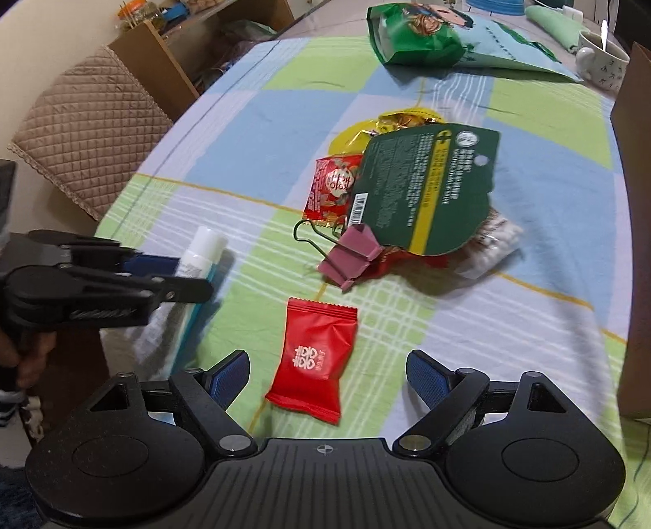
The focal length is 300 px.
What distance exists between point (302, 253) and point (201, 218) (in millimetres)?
120

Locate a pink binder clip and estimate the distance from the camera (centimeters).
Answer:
(349, 255), 19.7 centimeters

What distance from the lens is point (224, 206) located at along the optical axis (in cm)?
27.8

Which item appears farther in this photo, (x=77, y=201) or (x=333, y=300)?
(x=77, y=201)

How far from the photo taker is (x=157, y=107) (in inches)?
32.27

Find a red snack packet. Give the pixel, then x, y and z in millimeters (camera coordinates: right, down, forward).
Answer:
(332, 187), at (5, -59, 231)

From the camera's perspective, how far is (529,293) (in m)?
0.17

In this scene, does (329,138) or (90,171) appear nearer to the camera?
(329,138)

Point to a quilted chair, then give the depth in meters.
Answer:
(87, 128), 0.641 meters

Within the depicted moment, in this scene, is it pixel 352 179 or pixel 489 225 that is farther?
pixel 352 179

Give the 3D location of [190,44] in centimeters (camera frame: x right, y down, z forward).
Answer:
(-58.3, -96.9, 99.1)

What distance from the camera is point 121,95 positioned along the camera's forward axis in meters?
0.70

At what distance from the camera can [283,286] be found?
8.79 inches

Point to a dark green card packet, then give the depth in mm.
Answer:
[424, 189], 175 mm

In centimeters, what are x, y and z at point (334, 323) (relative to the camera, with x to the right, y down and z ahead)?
(0.6, 3.6, 18.5)

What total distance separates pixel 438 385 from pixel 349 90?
32.5cm

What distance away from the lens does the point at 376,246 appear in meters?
0.19

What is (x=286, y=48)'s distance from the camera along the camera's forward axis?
418 mm

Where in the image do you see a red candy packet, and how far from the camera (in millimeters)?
(315, 358), 176 millimeters

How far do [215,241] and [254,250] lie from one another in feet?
0.12

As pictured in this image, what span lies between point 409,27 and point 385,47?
0.05 metres

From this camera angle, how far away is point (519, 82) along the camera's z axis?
0.26 m
